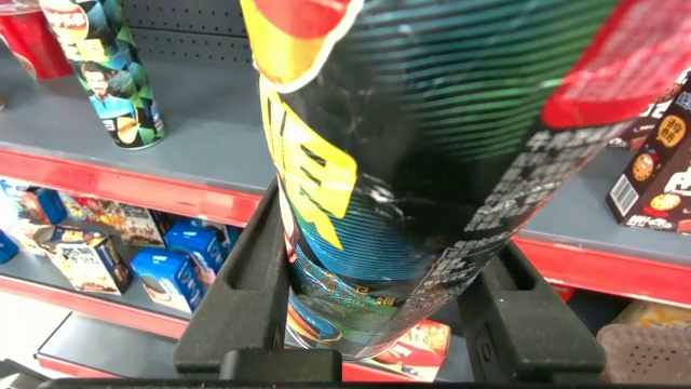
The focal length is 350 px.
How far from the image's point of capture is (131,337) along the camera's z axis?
992 millimetres

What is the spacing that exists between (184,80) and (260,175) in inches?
11.72

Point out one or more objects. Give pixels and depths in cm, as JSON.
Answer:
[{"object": "shelf", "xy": [216, 141], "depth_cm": 46.6}]

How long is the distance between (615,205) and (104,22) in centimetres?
56.6

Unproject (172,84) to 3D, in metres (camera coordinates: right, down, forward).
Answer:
(-0.282, -0.175, 0.579)

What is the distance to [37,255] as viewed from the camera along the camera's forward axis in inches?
31.77

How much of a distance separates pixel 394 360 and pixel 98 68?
1.950ft

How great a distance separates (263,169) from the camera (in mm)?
424

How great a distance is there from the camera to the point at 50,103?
1.738ft

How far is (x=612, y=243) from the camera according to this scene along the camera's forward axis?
0.346 meters

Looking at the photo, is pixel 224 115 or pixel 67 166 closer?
pixel 67 166

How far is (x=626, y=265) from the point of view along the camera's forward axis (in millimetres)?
341

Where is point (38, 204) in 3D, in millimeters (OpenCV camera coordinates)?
(-677, 30, 778)

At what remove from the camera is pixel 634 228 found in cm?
36.1

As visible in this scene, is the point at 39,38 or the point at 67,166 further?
the point at 39,38

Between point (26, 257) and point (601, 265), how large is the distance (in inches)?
42.73

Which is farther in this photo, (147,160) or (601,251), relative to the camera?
(147,160)

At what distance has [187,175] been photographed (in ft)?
1.345
